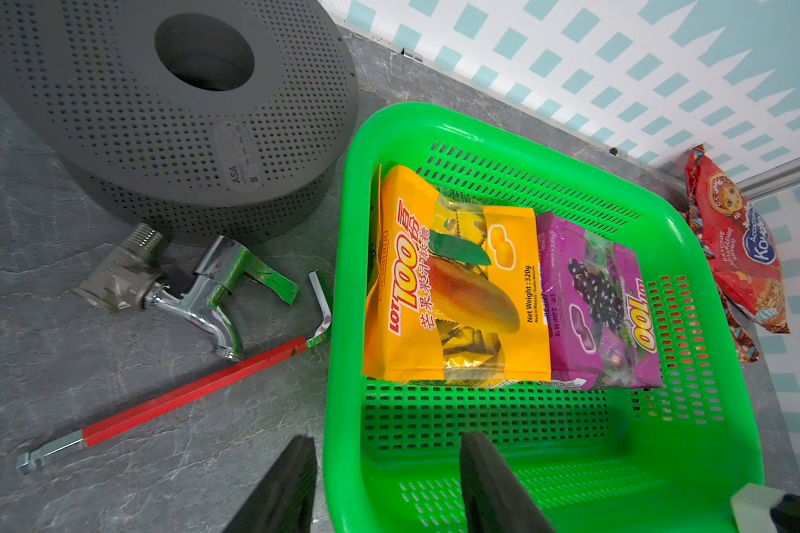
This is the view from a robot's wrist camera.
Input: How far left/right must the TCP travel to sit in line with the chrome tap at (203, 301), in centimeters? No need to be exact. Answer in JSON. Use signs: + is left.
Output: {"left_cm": 11}
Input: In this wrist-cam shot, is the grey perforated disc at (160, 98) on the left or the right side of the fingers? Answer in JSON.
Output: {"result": "left"}
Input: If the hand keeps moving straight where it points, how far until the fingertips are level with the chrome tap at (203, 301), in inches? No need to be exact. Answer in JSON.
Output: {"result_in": 4}
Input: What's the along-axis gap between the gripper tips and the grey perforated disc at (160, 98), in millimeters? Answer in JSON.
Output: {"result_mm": 144}
